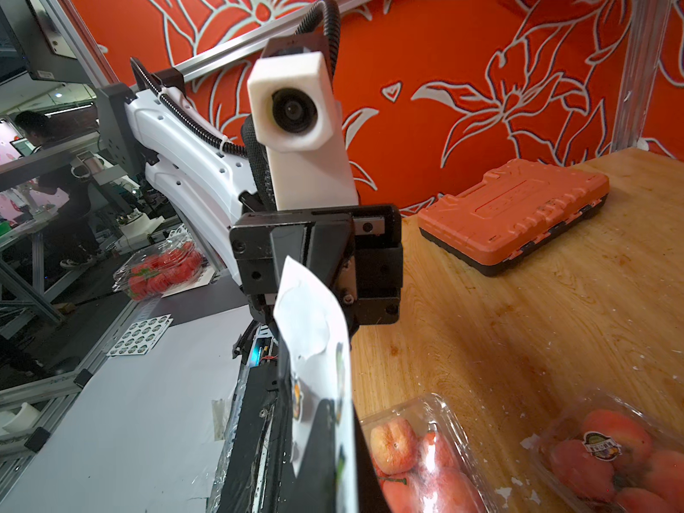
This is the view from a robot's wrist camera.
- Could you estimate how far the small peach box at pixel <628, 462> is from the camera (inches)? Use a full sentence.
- From the viewpoint of this photo, the small peach box at pixel <628, 462> is 9.3 inches away.
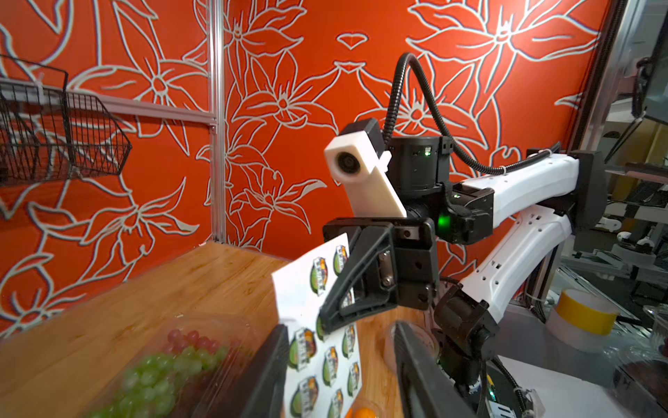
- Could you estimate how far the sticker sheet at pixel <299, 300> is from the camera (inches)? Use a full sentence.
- From the viewpoint of this photo, the sticker sheet at pixel <299, 300> is 5.3 inches away.
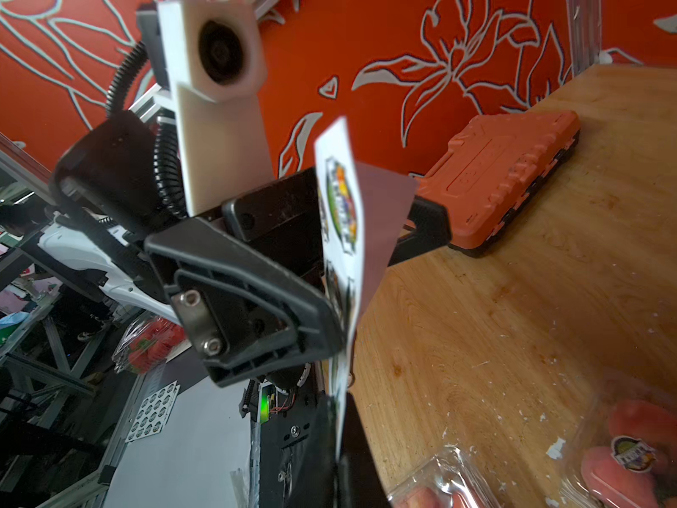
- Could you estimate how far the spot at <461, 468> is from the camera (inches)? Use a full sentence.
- From the viewpoint of this photo, the spot at <461, 468> is 9.5 inches away.
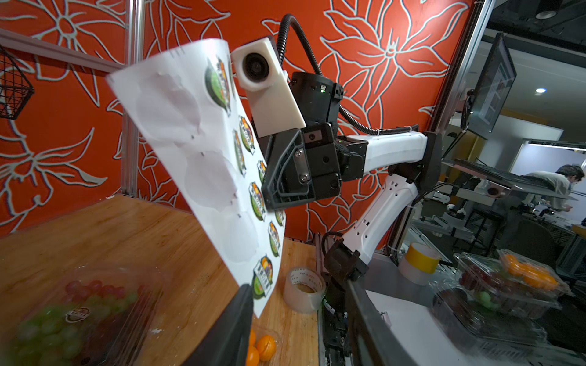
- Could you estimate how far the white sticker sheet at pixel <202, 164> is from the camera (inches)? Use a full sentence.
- From the viewpoint of this photo, the white sticker sheet at pixel <202, 164> is 3.4 inches away.
